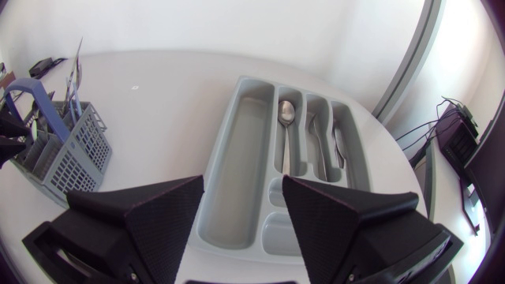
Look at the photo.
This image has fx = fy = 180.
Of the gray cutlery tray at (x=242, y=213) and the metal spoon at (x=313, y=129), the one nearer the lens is the gray cutlery tray.
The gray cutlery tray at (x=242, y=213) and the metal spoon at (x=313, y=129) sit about 24.3 centimeters from each other.
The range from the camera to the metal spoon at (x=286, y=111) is 39.3 centimeters.
